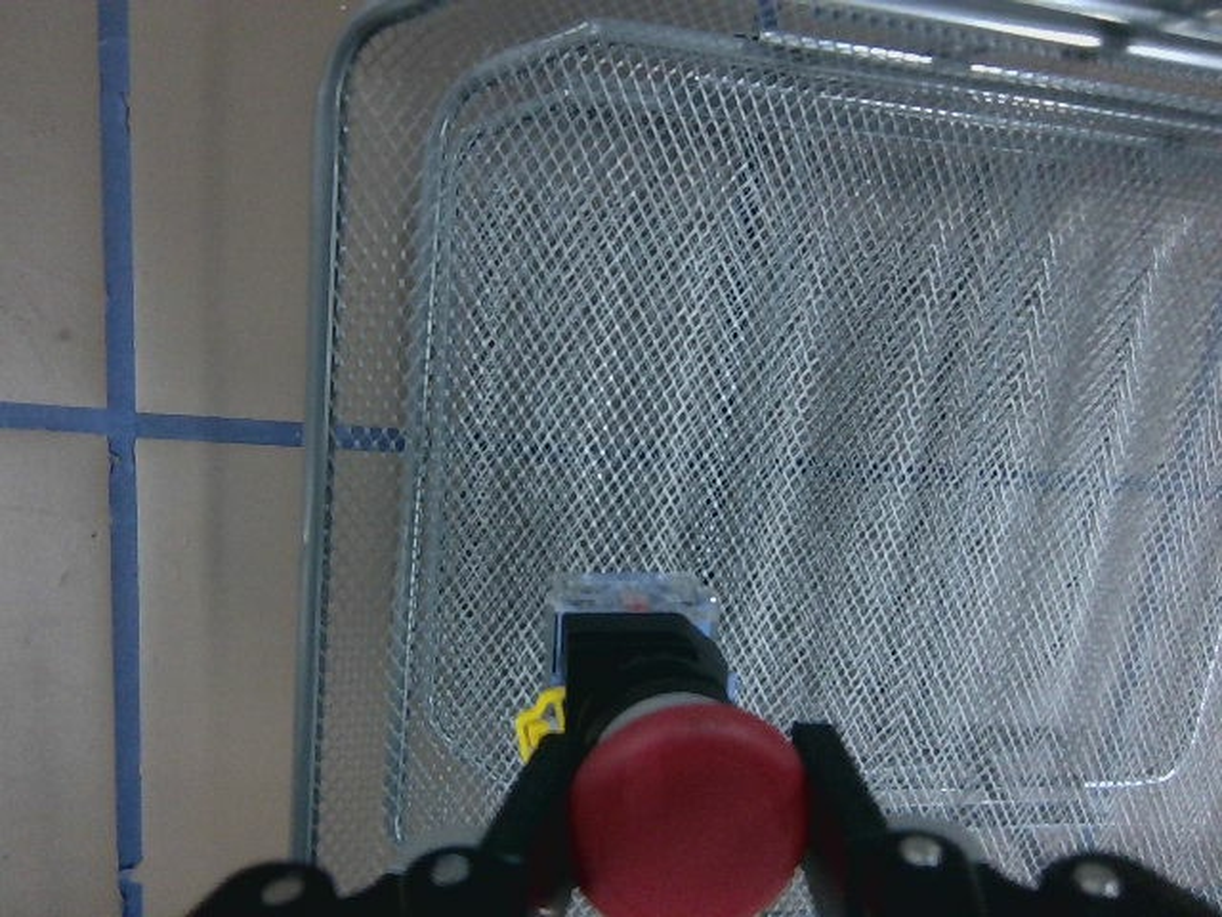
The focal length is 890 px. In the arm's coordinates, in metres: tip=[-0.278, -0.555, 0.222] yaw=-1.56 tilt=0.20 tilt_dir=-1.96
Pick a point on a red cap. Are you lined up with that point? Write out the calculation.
Red cap: at (684, 801)
Going straight down, the gripper lands at: (680, 778)
Error right in the picture ≈ -0.006 m
Error up in the picture ≈ 0.011 m (as if seen from straight overhead; perspective puts the point's pixel below the landing spot)
Picture right, in the arm's axes = (cos(yaw), sin(yaw)) = (cos(-1.56), sin(-1.56)) = (0.011, -1.000)
Picture up, in the arm's axes = (-sin(yaw), cos(yaw)) = (1.000, 0.011)
Move = error right × picture right + error up × picture up = -0.006 × (0.011, -1.000) + 0.011 × (1.000, 0.011) = (0.011, 0.006) m
Goal = tip + move = (-0.278, -0.555) + (0.011, 0.006) = (-0.267, -0.549) m
Distance to move = √(0.011² + 0.006²) = 0.013 m
Lined up (within 0.02 m)? 0.013 < 0.02, so yes
